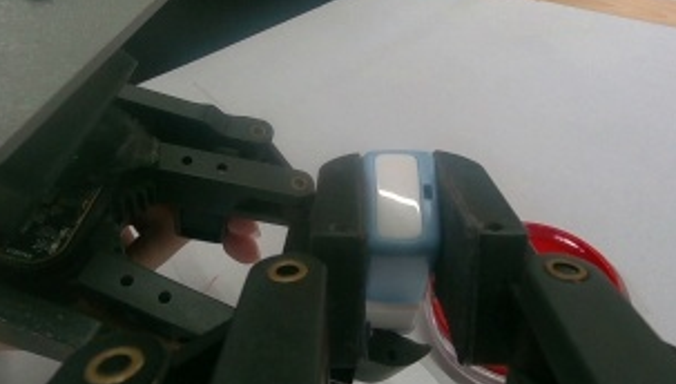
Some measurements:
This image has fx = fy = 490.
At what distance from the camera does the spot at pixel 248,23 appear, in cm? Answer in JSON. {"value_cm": 116.8}
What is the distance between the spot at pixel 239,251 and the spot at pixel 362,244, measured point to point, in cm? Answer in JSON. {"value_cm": 10.7}
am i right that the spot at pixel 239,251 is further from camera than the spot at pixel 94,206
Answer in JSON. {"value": true}
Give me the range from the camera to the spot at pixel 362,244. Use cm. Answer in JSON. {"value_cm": 7.5}
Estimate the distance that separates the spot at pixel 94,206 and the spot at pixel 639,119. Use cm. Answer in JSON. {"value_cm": 29.6}
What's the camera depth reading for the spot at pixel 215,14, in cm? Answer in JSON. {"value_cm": 112.1}
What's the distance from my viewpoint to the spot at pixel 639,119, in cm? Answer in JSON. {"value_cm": 28.4}
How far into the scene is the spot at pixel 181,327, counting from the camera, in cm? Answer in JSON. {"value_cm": 11.9}
